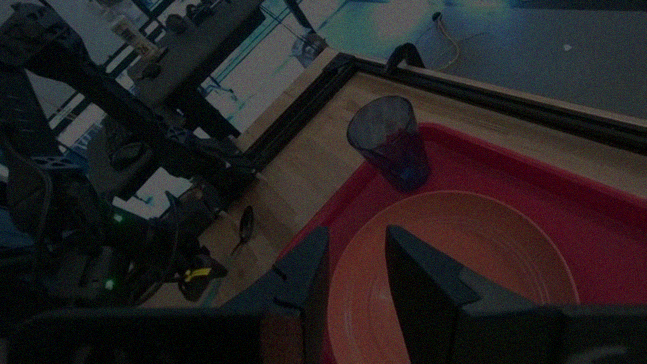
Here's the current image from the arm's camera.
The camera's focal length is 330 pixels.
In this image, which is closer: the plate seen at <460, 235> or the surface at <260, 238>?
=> the plate seen at <460, 235>
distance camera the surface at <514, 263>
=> 34.6 cm
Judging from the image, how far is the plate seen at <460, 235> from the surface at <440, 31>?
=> 211.3 cm
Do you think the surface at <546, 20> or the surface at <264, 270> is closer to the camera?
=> the surface at <264, 270>
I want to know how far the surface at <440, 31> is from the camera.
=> 213.8 cm
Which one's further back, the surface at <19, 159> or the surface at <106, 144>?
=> the surface at <106, 144>
